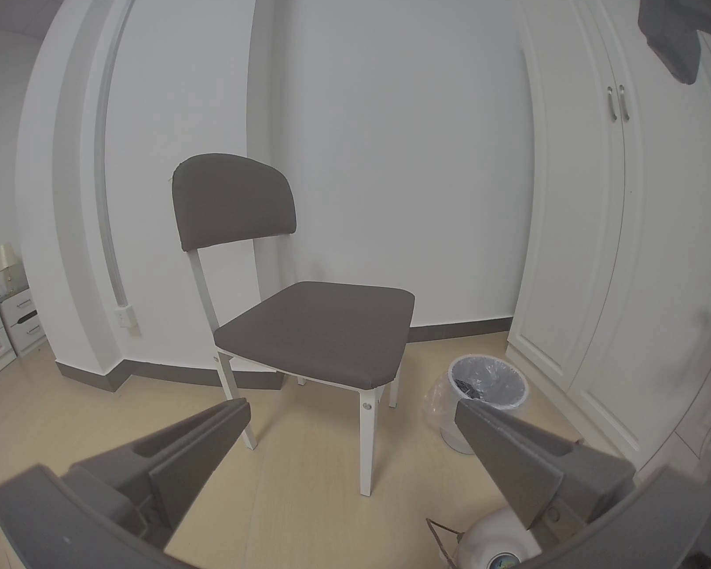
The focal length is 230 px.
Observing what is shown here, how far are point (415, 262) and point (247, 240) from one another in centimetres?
70.8

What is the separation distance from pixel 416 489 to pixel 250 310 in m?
0.636

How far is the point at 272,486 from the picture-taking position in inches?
17.91

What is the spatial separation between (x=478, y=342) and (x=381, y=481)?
888 millimetres

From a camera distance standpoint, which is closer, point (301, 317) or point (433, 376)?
point (301, 317)

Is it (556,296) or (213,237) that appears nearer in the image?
(213,237)

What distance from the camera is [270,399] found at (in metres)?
0.763

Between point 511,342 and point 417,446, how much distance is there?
68.7 cm

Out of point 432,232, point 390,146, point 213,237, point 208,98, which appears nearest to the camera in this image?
point 213,237

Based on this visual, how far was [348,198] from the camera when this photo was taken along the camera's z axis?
897mm

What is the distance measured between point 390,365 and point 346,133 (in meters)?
0.876

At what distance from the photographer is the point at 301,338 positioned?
389mm

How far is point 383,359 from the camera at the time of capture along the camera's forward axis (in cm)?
33.2

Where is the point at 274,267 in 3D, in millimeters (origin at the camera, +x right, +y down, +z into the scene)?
(-322, -69, 867)

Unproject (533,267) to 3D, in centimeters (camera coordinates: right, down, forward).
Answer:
(73.0, -7.4, 78.9)

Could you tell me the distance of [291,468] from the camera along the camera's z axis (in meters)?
0.515

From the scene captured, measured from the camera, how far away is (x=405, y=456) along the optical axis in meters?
0.559

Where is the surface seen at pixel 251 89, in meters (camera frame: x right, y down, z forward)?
(-0.316, -0.600, 0.525)

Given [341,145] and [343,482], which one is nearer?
[343,482]

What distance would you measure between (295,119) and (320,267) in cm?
62.7

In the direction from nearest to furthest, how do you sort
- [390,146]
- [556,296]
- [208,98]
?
[208,98] < [556,296] < [390,146]

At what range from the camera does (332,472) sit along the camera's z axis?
1.683ft

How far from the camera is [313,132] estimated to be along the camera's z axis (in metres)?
0.796
